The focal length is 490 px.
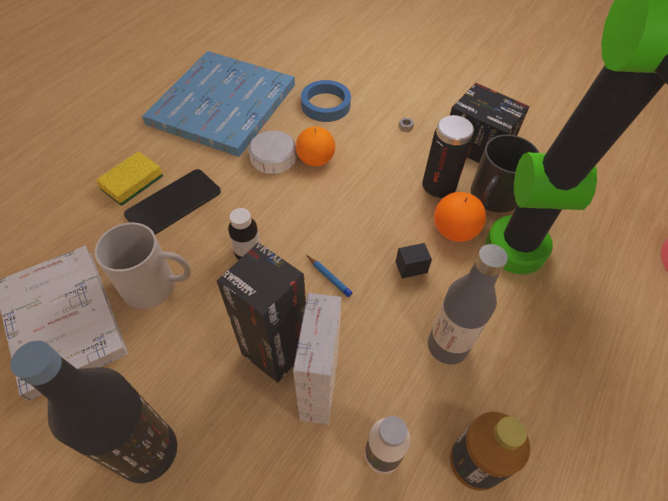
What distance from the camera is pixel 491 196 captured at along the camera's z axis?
0.834 m

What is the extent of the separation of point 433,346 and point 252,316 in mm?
280

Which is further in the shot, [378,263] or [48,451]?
[378,263]

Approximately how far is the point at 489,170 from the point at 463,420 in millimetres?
393

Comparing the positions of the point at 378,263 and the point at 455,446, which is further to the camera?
the point at 378,263

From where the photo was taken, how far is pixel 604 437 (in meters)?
0.646

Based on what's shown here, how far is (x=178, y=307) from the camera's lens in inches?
29.25

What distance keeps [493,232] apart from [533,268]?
82 mm

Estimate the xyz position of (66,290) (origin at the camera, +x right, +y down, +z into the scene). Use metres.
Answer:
(-0.395, 0.059, 0.730)

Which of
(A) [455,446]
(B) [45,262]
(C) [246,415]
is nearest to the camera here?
(A) [455,446]

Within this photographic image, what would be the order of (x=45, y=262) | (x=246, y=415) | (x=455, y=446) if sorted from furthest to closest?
(x=45, y=262) > (x=246, y=415) > (x=455, y=446)

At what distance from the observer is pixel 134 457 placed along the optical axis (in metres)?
0.525

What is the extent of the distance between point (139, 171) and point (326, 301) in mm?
496

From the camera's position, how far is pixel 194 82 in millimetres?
1011

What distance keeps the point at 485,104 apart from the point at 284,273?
1.805 feet

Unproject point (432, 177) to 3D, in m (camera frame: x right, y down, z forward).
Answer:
(0.168, -0.124, 0.838)

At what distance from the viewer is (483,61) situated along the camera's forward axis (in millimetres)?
1107

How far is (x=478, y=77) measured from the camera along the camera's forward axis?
1.074 meters

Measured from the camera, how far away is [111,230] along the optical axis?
692 mm

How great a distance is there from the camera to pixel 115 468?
0.533m

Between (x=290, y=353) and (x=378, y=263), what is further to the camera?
(x=378, y=263)

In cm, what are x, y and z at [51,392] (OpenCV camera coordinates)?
(-22.9, 11.5, 40.1)

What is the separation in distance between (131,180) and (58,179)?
149 millimetres
